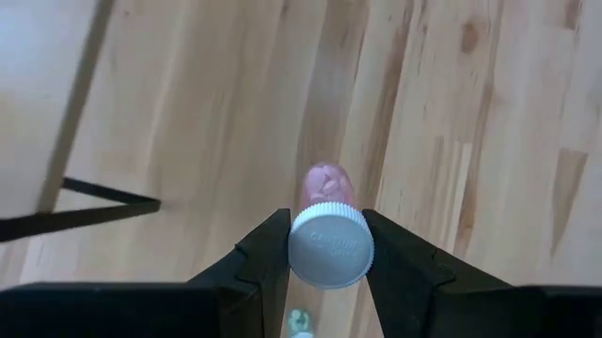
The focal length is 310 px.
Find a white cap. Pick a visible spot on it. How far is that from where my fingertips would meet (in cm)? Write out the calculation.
Where the fingertips would meet: pixel (331, 224), depth ≈ 11.0 cm
White cap: pixel (331, 242), depth ≈ 9.0 cm
Forward = object depth - fingertip depth = 9.0 - 11.0 = -2.0 cm
Right of the fingertips ≈ -0.2 cm
Down from the fingertips ≈ 0.2 cm
Distance = sqrt(forward^2 + right^2 + down^2) = sqrt((-2.0)^2 + (-0.2)^2 + 0.2^2) = 2.0 cm
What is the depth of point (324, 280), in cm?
9.3
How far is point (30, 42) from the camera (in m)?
0.145
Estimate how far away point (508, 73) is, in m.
0.315
